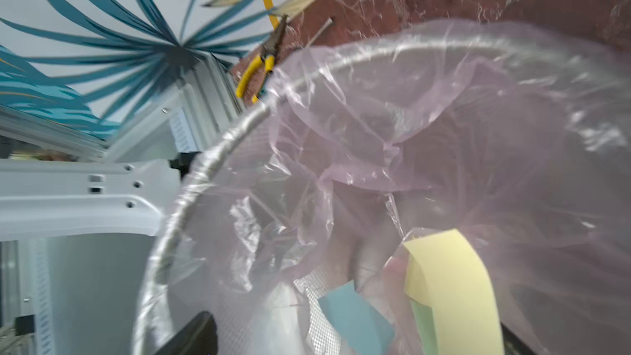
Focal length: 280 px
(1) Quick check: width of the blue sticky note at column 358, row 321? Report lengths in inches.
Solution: Approximately 1.6in.
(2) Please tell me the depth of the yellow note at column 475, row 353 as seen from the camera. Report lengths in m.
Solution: Approximately 0.074m.
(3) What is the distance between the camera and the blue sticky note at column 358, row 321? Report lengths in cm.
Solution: Approximately 25.8cm.
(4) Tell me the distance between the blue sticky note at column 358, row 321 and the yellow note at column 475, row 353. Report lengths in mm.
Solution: Approximately 206mm.
